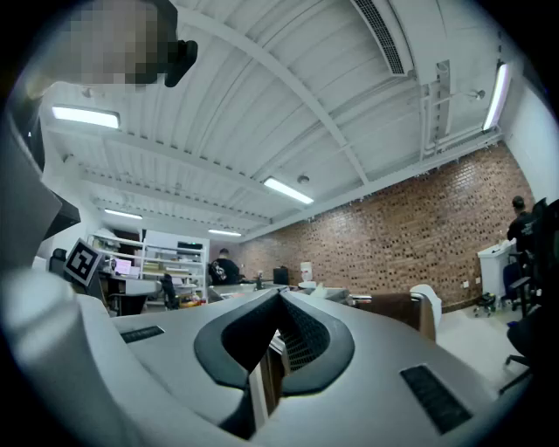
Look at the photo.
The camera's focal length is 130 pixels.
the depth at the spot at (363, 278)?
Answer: 3034 mm.
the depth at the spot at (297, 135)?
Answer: 2308 mm.
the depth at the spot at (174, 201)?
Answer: 4302 mm.
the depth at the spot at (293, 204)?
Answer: 4898 mm.
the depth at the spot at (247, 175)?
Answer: 3424 mm.
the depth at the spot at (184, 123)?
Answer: 1875 mm.
